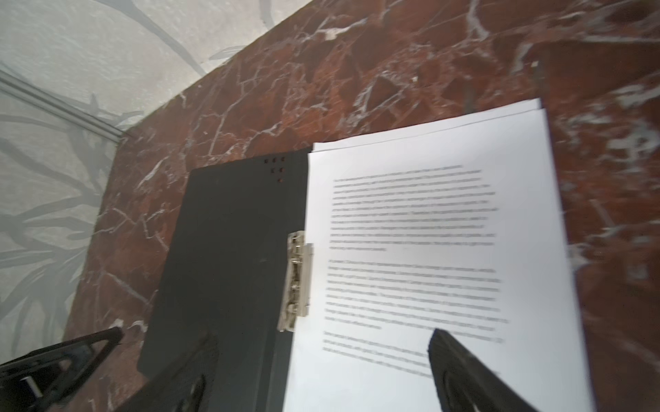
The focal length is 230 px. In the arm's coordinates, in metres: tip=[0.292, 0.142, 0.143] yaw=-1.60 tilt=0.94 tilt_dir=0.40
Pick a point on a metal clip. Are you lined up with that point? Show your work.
Metal clip: at (299, 251)
Where the gripper would land if lowered vertically: (394, 319)
Offset right in the image ≈ -0.098 m
Offset up in the image ≈ 0.064 m
Image right, in the arm's axes = (cos(yaw), sin(yaw)) = (cos(-1.60), sin(-1.60)) = (-0.029, -1.000)
Image up, in the arm's axes = (-sin(yaw), cos(yaw)) = (1.000, -0.029)
Move = offset right × image right + offset up × image up = -0.098 × (-0.029, -1.000) + 0.064 × (1.000, -0.029) = (0.067, 0.096) m
Target = tip + move = (0.292, 0.142) + (0.067, 0.096) = (0.359, 0.238) m
Length of the move = √(0.067² + 0.096²) = 0.117 m
Lined up (within 0.02 m)? 0.117 ≥ 0.02, so no
